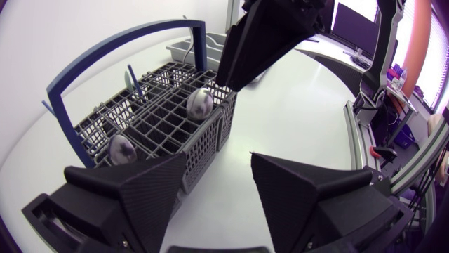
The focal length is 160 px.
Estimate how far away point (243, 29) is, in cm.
17.7
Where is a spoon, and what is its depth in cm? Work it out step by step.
Position in the image: (198, 104)
Endpoints: (199, 88), (199, 119)
Span in pixels = 119 - 88 = 31 px
Actual span ~ 3.4 cm
Distance = focal length * actual span / span in pixels = 160 * 3.4 / 31 = 17.5 cm
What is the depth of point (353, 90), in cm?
155.8
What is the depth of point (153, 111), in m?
0.177
